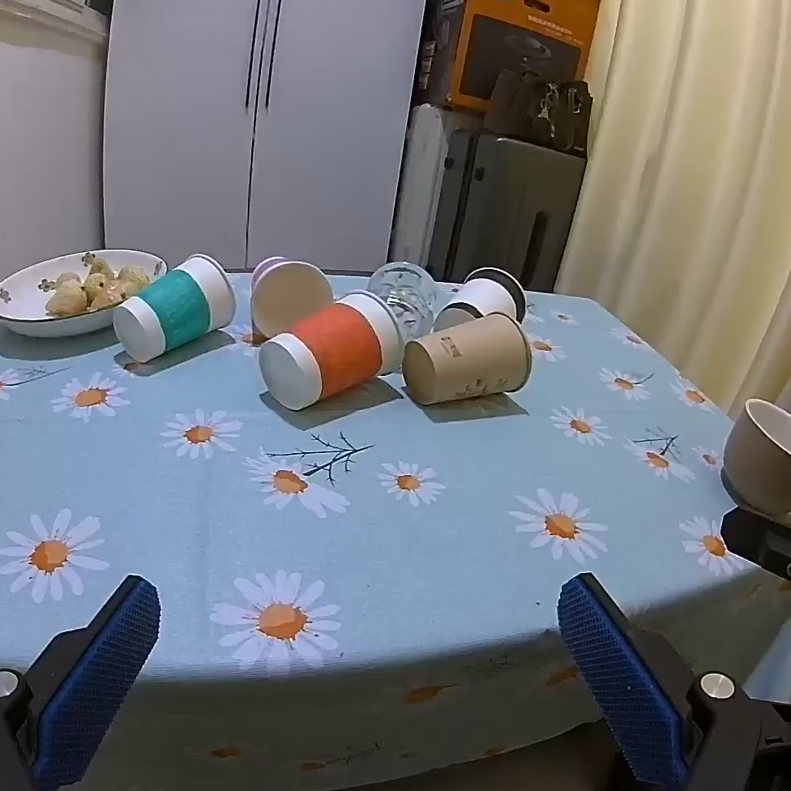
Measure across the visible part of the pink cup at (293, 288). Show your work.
Physical size: about 7.3 cm
Edges: (250, 306), (326, 276)
Size in pixels = sqrt((326 - 250)^2 + (306 - 276)^2) = 82 px
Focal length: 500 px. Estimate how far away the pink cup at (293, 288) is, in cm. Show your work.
Distance = focal length * physical size / size in pixels = 500 * 7.3 / 82 = 44.5 cm
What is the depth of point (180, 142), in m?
1.327
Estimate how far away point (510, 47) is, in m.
1.079
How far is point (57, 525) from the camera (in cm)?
24.9
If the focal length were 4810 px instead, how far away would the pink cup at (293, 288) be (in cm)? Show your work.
Distance = focal length * physical size / size in pixels = 4810 * 7.3 / 82 = 428.2 cm
